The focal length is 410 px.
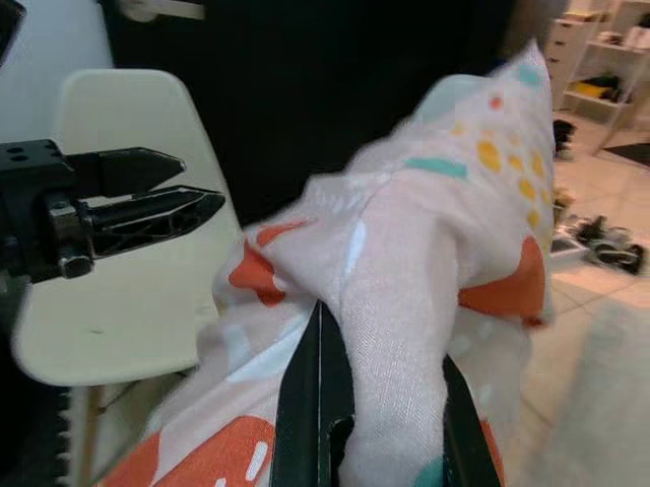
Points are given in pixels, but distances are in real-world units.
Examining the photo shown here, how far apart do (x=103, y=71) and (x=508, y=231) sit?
890 millimetres

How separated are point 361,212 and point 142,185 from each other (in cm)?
21.4

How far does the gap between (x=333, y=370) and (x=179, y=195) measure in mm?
183

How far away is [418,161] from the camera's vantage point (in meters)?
0.149

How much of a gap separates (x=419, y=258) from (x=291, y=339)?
4.3 centimetres

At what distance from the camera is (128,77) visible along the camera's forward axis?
81.3 cm

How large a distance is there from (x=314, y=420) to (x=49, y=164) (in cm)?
19.0

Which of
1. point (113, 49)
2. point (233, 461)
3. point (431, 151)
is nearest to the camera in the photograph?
point (233, 461)

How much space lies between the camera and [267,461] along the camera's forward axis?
8.4cm

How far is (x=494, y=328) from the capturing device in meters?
0.161

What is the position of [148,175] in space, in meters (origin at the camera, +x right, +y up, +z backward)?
(-0.117, 0.042, -0.273)

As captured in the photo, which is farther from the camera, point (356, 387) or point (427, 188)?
point (427, 188)

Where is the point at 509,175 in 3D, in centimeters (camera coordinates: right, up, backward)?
(8.0, 2.8, -17.9)

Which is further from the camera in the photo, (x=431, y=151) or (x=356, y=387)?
(x=431, y=151)

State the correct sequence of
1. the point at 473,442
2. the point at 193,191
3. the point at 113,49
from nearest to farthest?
the point at 473,442 < the point at 193,191 < the point at 113,49

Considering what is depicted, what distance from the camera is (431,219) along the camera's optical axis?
4.18 inches

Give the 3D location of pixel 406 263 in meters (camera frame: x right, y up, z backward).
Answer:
(0.017, -0.005, -0.085)

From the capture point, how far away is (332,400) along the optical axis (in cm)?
6.8

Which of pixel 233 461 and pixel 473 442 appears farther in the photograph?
pixel 233 461

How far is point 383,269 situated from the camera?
0.083 meters

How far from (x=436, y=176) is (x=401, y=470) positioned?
9.7cm

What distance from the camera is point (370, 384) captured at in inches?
2.66

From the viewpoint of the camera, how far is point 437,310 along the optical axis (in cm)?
7.8
